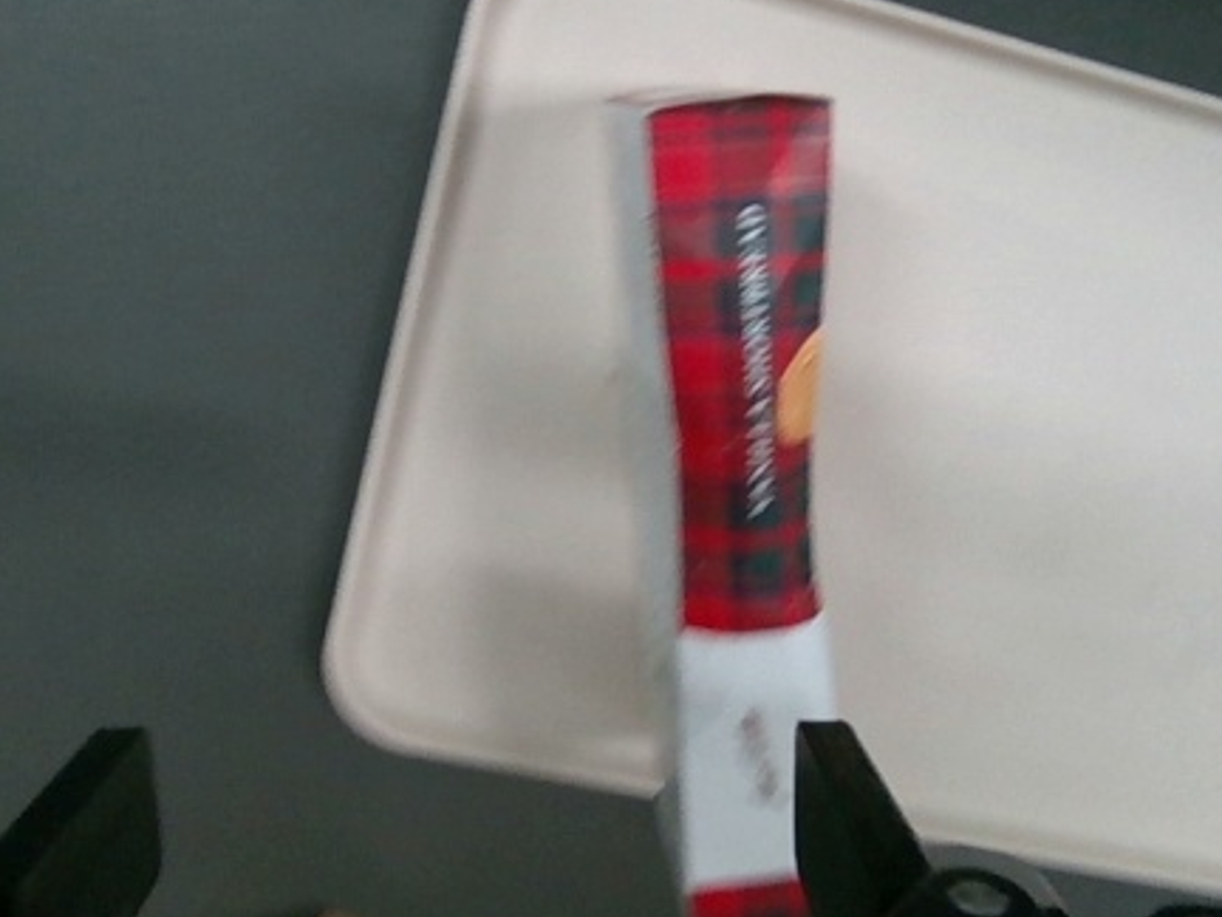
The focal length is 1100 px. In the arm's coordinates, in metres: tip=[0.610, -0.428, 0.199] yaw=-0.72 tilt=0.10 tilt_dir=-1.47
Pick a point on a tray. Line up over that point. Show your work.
Tray: pixel (1127, 476)
Spot straight below the gripper: (462, 407)
Gap right in the image ≈ 0.224 m
Gap up in the image ≈ -0.031 m
Image right, in the arm's axes = (cos(yaw), sin(yaw)) = (cos(-0.72), sin(-0.72)) = (0.752, -0.659)
Image up, in the arm's axes = (-sin(yaw), cos(yaw)) = (0.659, 0.752)
Move = gap right · image right + gap up · image up = 0.224 · (0.752, -0.659) + (-0.031) · (0.659, 0.752) = (0.148, -0.171) m
New position = tip + move = (0.610, -0.428) + (0.148, -0.171) = (0.758, -0.599) m
Length of the move = √(0.148² + (-0.171)²) = 0.226 m
Lined up to begin with (within 0.02 m)? 0.226 ≥ 0.02, so no
